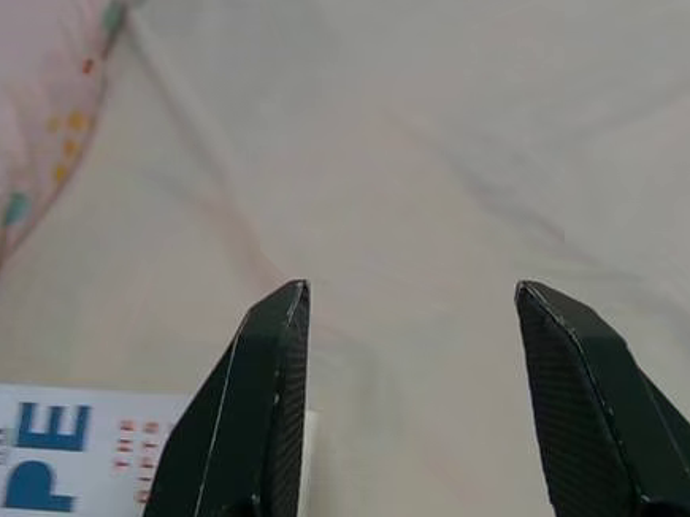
### I want the depth gap: how far behind point (429, 436) is point (164, 42) (millimetres)? A rough figure will do. Digits only.
242

### what is distance between point (384, 243) and point (27, 206)
Measure in millimetres. A rough figure will do. Digits only.
278

### In this picture, how far from the camera is point (384, 243) (millimetres)? A rough figure will do. Digits only.
474

### Given point (27, 206) and point (161, 18), return the one closer to the camera.
point (27, 206)

### Give me the direct distance from point (161, 18) to point (352, 162). Measure in millimetres. A rough figure will do. Digits only.
294

### From point (57, 178), how far is point (429, 436) (millimetres)? A rough figure will do. Digits only.
365

### does point (57, 178) sit further than 400 mm away from the lens
yes

### Find the distance between point (352, 162) and the camera. Measure in millimetres. A rough figure will do. Digits only.
521

